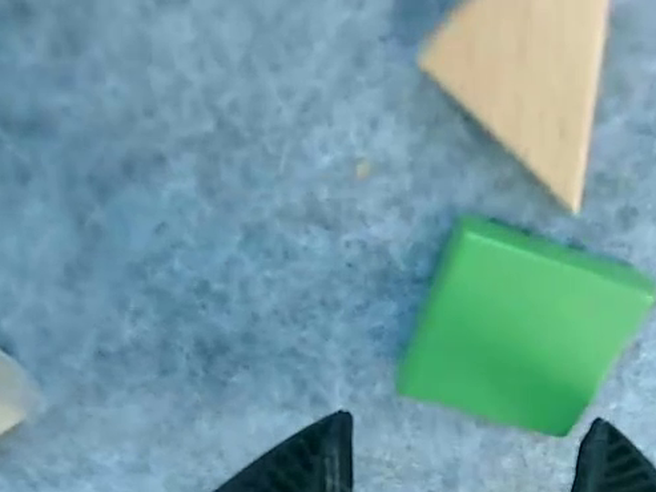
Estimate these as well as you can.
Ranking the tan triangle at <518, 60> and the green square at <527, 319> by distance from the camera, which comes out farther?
The green square

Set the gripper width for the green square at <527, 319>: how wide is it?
0.034m

